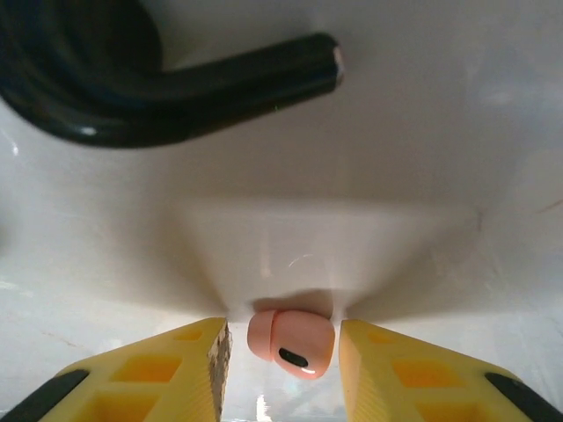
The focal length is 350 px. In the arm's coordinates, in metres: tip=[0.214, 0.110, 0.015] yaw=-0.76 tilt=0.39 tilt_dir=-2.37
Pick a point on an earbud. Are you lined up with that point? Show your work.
Earbud: at (292, 342)
Spot straight below the gripper: (284, 321)
Gap right in the image: about 0.002 m
Gap up in the image: about 0.013 m (measured parallel to the ground, though from here the point appears below the landing spot)
Image right, in the arm's axes = (cos(yaw), sin(yaw)) = (cos(-0.76), sin(-0.76)) = (0.725, -0.689)
Image up, in the arm's axes = (-sin(yaw), cos(yaw)) = (0.689, 0.725)
Move = gap right * image right + gap up * image up = 0.002 * (0.725, -0.689) + 0.013 * (0.689, 0.725) = (0.010, 0.008) m
New position = tip + move = (0.214, 0.110) + (0.010, 0.008) = (0.224, 0.118) m
Length of the move = sqrt(0.010^2 + 0.008^2) = 0.013 m
Lined up (within 0.02 m)? 0.013 < 0.02, so yes
